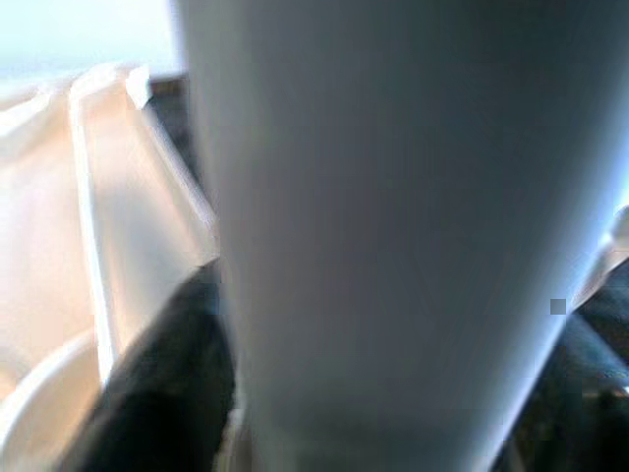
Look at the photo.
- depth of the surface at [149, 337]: 0.062m
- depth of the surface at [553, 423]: 0.060m
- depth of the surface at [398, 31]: 0.037m
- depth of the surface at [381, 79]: 0.039m
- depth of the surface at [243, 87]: 0.050m
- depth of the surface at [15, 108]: 0.312m
